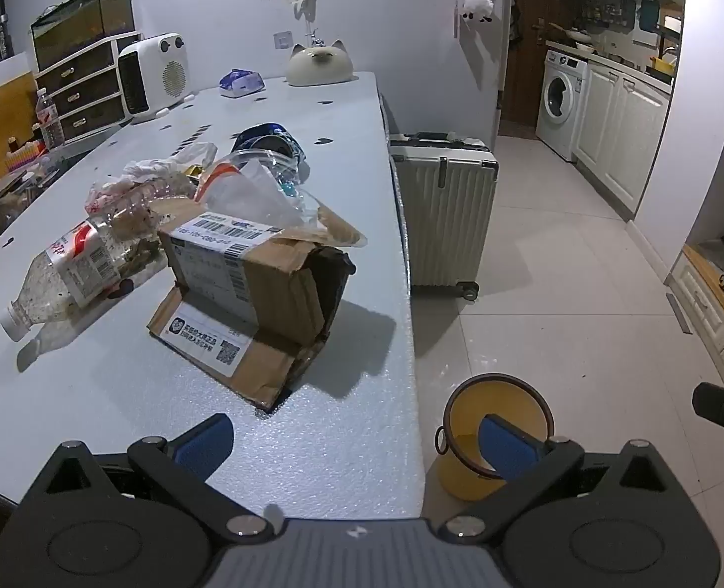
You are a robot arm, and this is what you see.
What's the extra depth of the point at x=515, y=91 beyond the point at x=509, y=281? -> My estimate is 1.32 m.
Which of the point at x=563, y=245 and the point at x=311, y=179 is the camera farther from? -> I think the point at x=563, y=245.
Am I right that the point at x=582, y=199 is closer to the camera than the point at x=474, y=93, or not? Return a boolean. -> false
Looking at this photo, what's the depth of the point at x=482, y=38? -> 0.90 m from the camera.
